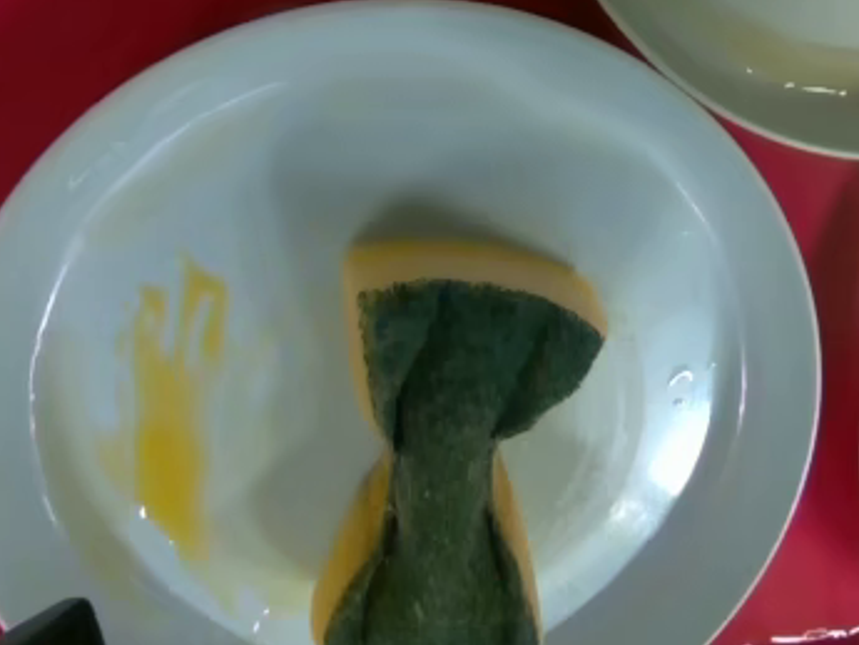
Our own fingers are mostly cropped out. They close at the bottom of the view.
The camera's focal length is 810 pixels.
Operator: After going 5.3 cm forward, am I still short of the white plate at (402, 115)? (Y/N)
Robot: Y
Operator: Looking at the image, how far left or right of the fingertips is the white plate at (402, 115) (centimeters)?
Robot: Probably 1.8 cm to the left.
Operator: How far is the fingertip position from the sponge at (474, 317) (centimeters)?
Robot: Around 7.0 cm to the sponge at (474, 317).
